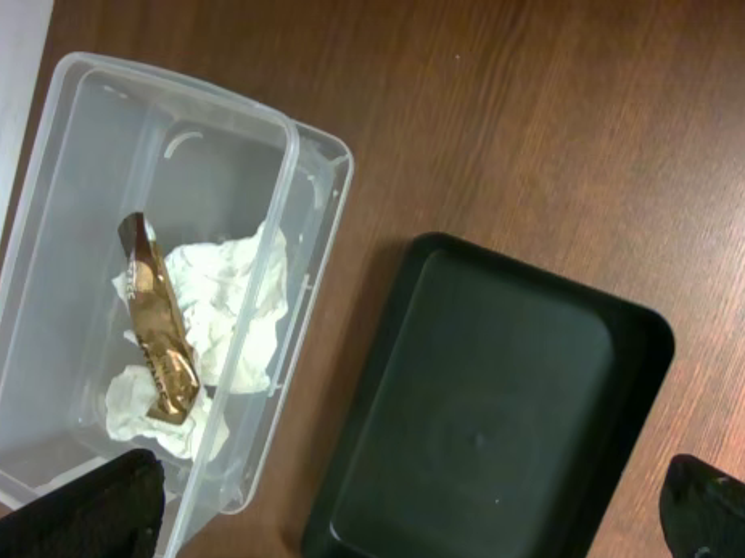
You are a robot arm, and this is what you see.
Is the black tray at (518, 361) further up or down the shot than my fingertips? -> Up
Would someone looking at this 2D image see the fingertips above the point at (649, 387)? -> No
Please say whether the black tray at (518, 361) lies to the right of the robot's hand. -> Yes
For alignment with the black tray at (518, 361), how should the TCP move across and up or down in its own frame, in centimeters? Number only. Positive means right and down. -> [7.9, 13.6]
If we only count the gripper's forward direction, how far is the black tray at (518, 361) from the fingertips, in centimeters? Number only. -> 25.5
